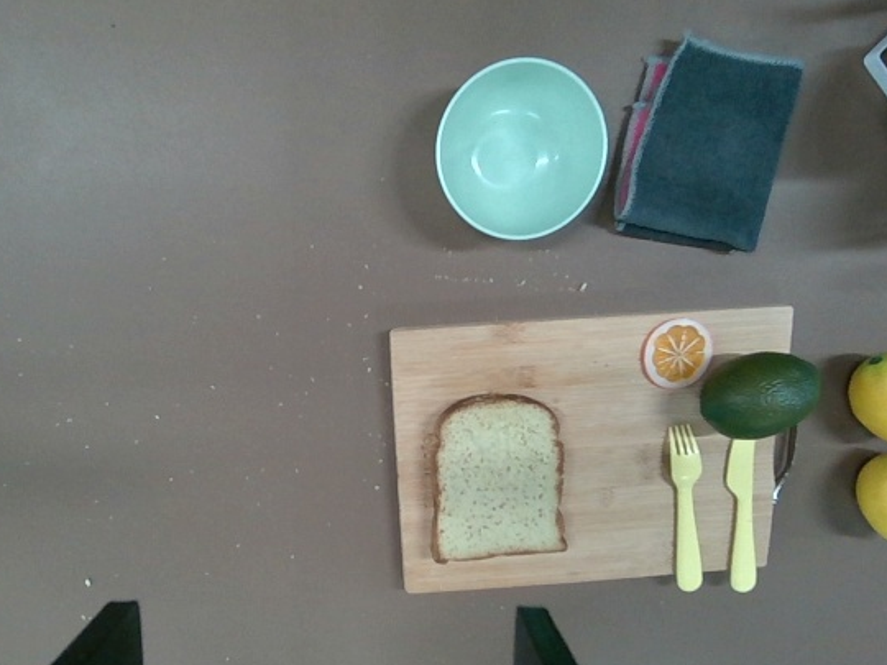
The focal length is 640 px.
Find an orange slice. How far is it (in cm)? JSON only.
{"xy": [679, 353], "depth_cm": 51.4}
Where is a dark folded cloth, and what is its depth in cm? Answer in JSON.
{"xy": [712, 142], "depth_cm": 47.6}
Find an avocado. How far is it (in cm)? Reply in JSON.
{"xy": [761, 396], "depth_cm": 46.8}
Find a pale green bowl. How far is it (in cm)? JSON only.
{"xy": [519, 145], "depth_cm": 47.8}
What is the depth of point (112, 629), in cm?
13.4
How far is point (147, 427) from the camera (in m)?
0.540
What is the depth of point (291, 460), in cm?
55.0
